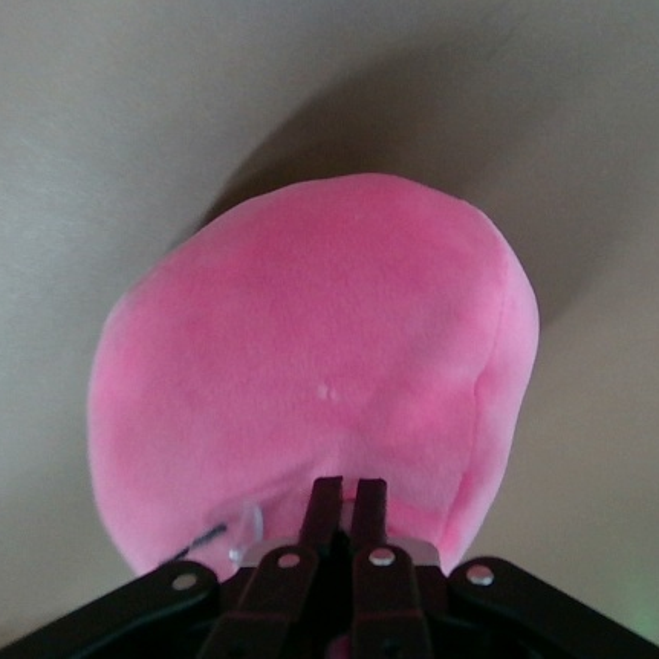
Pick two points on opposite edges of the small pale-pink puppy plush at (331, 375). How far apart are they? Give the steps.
Real span ~ 15.2 cm
Opposite edges: (91, 385), (531, 367)
Span in pixels = sqrt((531 - 91)**2 + (385 - 367)**2) = 440 px
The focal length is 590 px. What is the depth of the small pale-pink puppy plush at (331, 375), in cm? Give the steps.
Depth = focal length * real span / span in pixels = 590 * 15.2 / 440 = 20.4 cm
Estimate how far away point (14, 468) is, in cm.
34.3
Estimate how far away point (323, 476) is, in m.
0.165
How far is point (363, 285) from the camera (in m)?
0.191
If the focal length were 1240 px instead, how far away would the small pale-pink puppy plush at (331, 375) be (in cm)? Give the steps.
Depth = focal length * real span / span in pixels = 1240 * 15.2 / 440 = 42.8 cm
